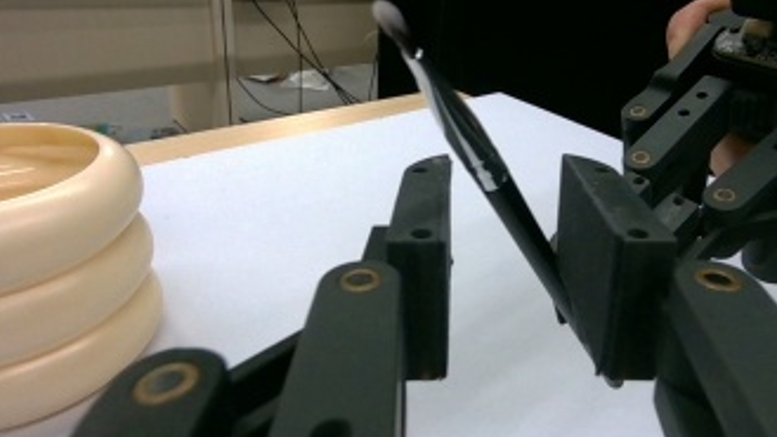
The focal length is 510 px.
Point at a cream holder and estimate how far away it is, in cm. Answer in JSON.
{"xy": [62, 294], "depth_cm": 19.2}
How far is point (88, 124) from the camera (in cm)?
182.0
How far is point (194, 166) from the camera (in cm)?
41.5
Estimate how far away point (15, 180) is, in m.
0.236
